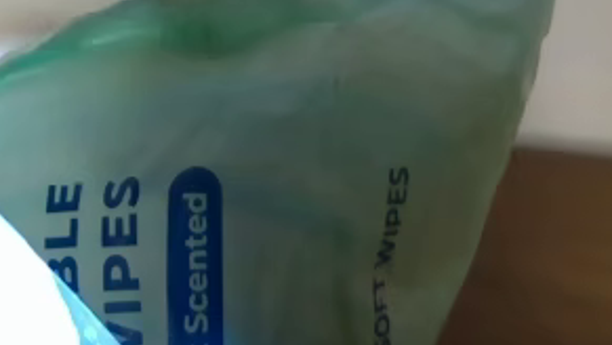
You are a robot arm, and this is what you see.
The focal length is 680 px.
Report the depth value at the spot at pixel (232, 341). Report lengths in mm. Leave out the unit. 74
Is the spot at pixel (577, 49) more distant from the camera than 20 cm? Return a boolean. True
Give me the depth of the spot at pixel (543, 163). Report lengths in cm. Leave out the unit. 25.4
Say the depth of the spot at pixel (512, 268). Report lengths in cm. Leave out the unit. 23.4
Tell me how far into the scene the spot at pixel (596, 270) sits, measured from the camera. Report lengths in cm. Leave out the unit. 23.8
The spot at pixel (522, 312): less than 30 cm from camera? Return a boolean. True
